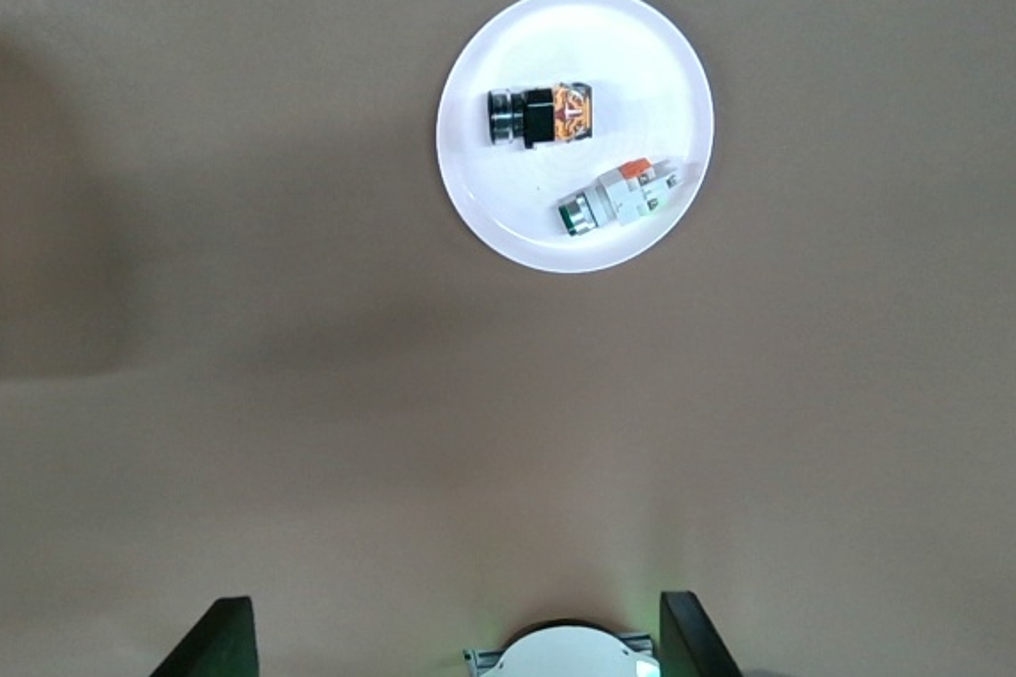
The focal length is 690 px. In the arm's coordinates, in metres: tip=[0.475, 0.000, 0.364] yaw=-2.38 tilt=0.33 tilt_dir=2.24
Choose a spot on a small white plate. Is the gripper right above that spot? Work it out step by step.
Small white plate: at (499, 215)
Where the gripper would land: (497, 221)
Error right in the image ≈ 0.001 m
Error up in the image ≈ 0.004 m
Image right, in the arm's axes = (cos(yaw), sin(yaw)) = (cos(-2.38), sin(-2.38)) = (-0.724, -0.690)
Image up, in the arm's axes = (-sin(yaw), cos(yaw)) = (0.690, -0.724)
Move = error right × image right + error up × image up = 0.001 × (-0.724, -0.690) + 0.004 × (0.690, -0.724) = (0.002, -0.004) m
New position = tip + move = (0.475, 0.000) + (0.002, -0.004) = (0.477, -0.004) m
Length of the move = √(0.002² + (-0.004)²) = 0.004 m
Lined up (within 0.02 m)? 0.004 < 0.02, so yes
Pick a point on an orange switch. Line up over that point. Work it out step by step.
Orange switch: at (538, 116)
Where the gripper would land: (497, 221)
Error right in the image ≈ 0.028 m
Error up in the image ≈ 0.074 m
Image right, in the arm's axes = (cos(yaw), sin(yaw)) = (cos(-2.38), sin(-2.38)) = (-0.724, -0.690)
Image up, in the arm's axes = (-sin(yaw), cos(yaw)) = (0.690, -0.724)
Move = error right × image right + error up × image up = 0.028 × (-0.724, -0.690) + 0.074 × (0.690, -0.724) = (0.031, -0.073) m
New position = tip + move = (0.475, 0.000) + (0.031, -0.073) = (0.506, -0.073) m
Length of the move = √(0.031² + (-0.073)²) = 0.079 m
Lined up to begin with (within 0.02 m)? 0.079 ≥ 0.02, so no
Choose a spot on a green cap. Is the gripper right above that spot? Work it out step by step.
Green cap: at (614, 199)
Where the gripper would land: (497, 221)
Error right in the image ≈ 0.079 m
Error up in the image ≈ 0.022 m
Image right, in the arm's axes = (cos(yaw), sin(yaw)) = (cos(-2.38), sin(-2.38)) = (-0.724, -0.690)
Image up, in the arm's axes = (-sin(yaw), cos(yaw)) = (0.690, -0.724)
Move = error right × image right + error up × image up = 0.079 × (-0.724, -0.690) + 0.022 × (0.690, -0.724) = (-0.042, -0.070) m
New position = tip + move = (0.475, 0.000) + (-0.042, -0.070) = (0.433, -0.070) m
Length of the move = √((-0.042)² + (-0.070)²) = 0.082 m
Lined up (within 0.02 m)? 0.082 ≥ 0.02, so no
